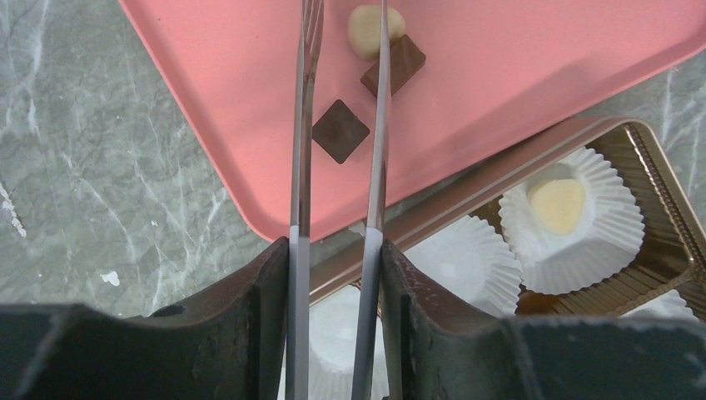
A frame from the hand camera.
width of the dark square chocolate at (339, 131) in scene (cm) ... 3
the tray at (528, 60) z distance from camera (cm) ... 21
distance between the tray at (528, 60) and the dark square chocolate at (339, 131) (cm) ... 12
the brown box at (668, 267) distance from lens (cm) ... 19
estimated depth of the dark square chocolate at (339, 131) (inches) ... 8
